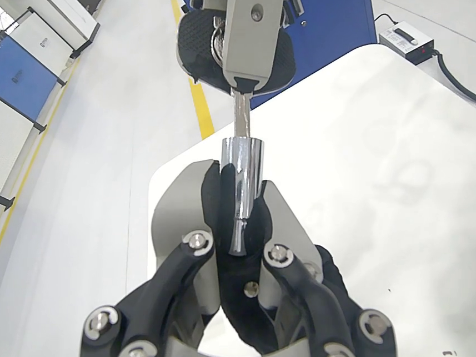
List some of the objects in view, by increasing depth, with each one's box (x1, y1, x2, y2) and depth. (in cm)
black and white power adapter: [379, 22, 435, 65], 122.9 cm
white partition panel: [10, 14, 73, 76], 450.2 cm

